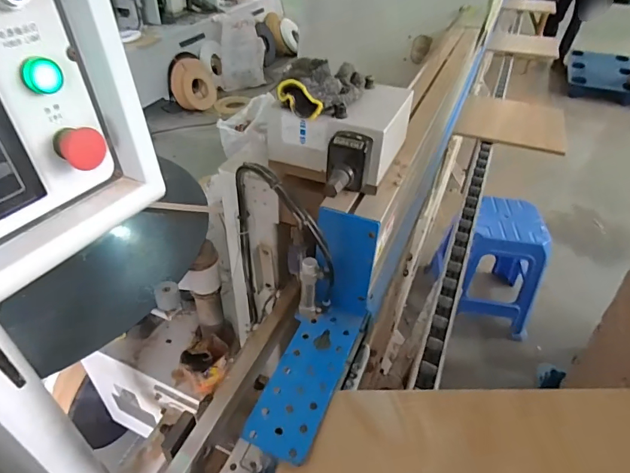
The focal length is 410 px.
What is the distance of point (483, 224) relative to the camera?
1507mm

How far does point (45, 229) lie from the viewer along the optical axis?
1.228 ft

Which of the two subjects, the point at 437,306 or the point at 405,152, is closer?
the point at 405,152

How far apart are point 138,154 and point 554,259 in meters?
2.448

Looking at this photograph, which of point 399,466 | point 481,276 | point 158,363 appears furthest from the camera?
point 481,276

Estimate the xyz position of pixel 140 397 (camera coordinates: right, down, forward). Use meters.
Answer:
(-0.425, 0.393, 0.983)

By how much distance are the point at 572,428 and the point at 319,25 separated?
1.331 m

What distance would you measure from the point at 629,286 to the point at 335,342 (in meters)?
0.842

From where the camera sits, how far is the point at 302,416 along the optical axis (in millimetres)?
493

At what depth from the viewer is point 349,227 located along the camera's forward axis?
519 millimetres

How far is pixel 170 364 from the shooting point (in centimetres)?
92.3

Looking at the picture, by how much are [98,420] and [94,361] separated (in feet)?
0.801

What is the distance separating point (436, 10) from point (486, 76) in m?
1.611

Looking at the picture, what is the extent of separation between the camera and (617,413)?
374 millimetres

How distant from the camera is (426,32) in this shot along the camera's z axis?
124.4 centimetres

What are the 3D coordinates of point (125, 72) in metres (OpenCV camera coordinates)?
(-0.181, -0.156, 0.383)

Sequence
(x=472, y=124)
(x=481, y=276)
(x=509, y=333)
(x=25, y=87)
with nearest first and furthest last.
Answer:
(x=25, y=87)
(x=472, y=124)
(x=509, y=333)
(x=481, y=276)

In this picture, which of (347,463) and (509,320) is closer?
(347,463)

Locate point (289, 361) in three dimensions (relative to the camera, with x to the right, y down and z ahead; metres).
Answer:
(-0.034, 0.166, 0.546)

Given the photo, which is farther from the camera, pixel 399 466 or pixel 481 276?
pixel 481 276

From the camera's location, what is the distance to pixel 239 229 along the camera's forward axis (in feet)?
2.185

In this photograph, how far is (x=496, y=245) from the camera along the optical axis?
1444 millimetres

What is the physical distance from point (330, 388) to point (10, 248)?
37.8 centimetres
